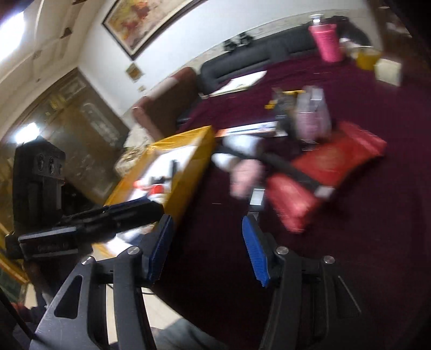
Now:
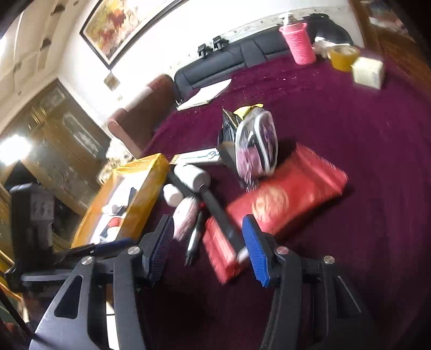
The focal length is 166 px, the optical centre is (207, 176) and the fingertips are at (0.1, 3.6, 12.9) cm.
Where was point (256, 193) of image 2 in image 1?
[317, 152]
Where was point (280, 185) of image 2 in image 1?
[336, 147]
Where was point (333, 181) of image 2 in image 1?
[374, 147]
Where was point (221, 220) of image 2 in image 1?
[289, 172]
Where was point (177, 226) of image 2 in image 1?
[236, 185]
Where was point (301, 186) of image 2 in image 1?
[352, 148]
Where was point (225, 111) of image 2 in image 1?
[275, 90]
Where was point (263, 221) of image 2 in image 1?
[328, 171]
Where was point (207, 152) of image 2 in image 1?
[258, 126]
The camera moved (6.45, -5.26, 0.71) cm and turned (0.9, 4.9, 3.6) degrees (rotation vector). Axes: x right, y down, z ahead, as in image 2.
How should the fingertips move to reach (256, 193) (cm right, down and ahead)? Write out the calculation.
Same point in image 1: (317, 152)
Lens distortion: too large to triangulate
Depth by eye ≈ 17.4 cm
Right of the camera = (x - centre x) · depth / focal length = (256 - 207) · 17.4 / 166 = 5.1 cm
Down from the camera = (y - centre y) · depth / focal length = (193 - 176) · 17.4 / 166 = 1.8 cm
Offset = (right, down, depth) - fingertips = (5.1, 1.8, 17.4) - (0.1, 3.6, 12.9) = (5.0, -1.8, 4.5) cm
Between the fingers? no
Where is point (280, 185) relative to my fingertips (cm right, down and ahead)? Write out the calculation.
Same point in image 1: (336, 147)
Lens distortion: too large to triangulate
Depth by eye ≈ 16.2 cm
Right of the camera ≈ 7.6 cm
Down from the camera ≈ 1.0 cm
Offset = (right, down, depth) - fingertips = (7.6, 1.0, 16.2) - (0.1, 3.6, 12.9) = (7.5, -2.6, 3.3) cm
Between the fingers? no
